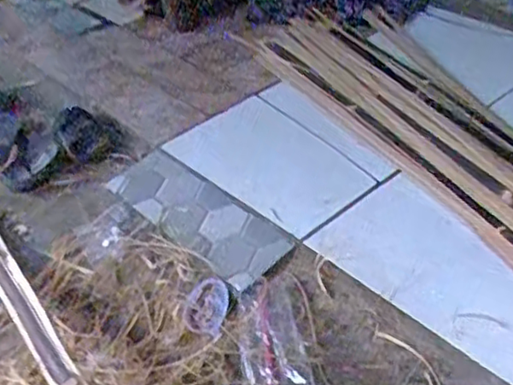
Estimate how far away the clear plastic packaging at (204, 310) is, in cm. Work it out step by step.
Opposite edges: (220, 278), (195, 333)
Actual size: about 8.9 cm
Size in pixels = sqrt((220 - 195)^2 + (333 - 278)^2) = 60 px
Focal length: about 630 px
Distance from the camera = focal length * actual size / size in pixels = 630 * 8.9 / 60 = 93.5 cm
